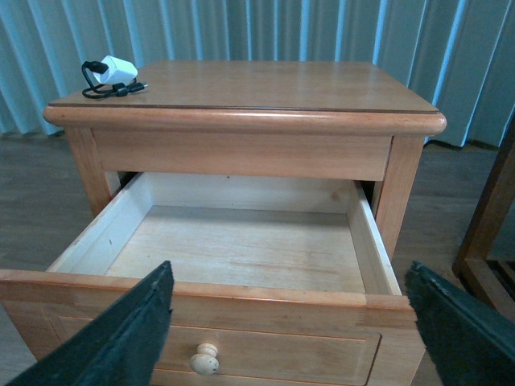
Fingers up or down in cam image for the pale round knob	down
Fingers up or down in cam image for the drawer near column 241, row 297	down
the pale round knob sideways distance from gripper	5.4 cm left
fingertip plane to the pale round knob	9.0 cm
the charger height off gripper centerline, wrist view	0.2 cm up
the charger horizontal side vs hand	left
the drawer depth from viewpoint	25.3 cm
